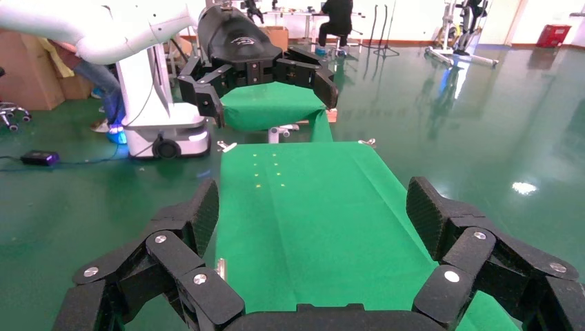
The actual distance between the point at (x=18, y=63) and the bare green desk at (x=310, y=207) is close to 3.1m.
In the depth comparison of the bare green desk at (x=310, y=207) and the point at (x=411, y=116), the closer one is the bare green desk at (x=310, y=207).
The point at (x=18, y=63) lies at roughly 2.5m from the camera.
Of the point at (x=68, y=198) and the point at (x=95, y=115), the one in front from the camera's view is the point at (x=68, y=198).
The point at (x=174, y=134) and the point at (x=95, y=115) sit about 1.2m from each other.
The real-world distance between the point at (x=411, y=116) and the point at (x=146, y=116) is approximately 2.2m.
The point at (x=146, y=116) lies at roughly 2.0m from the camera.
Relative to the camera, the point at (x=480, y=304) sits at a depth of 0.6m.
